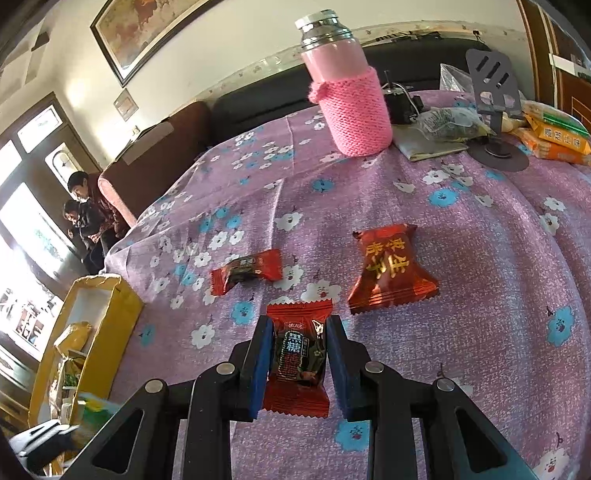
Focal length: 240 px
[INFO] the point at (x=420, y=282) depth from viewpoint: 0.11 m.
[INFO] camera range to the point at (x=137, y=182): 1.15 m.
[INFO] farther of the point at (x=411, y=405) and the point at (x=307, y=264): The point at (x=307, y=264).
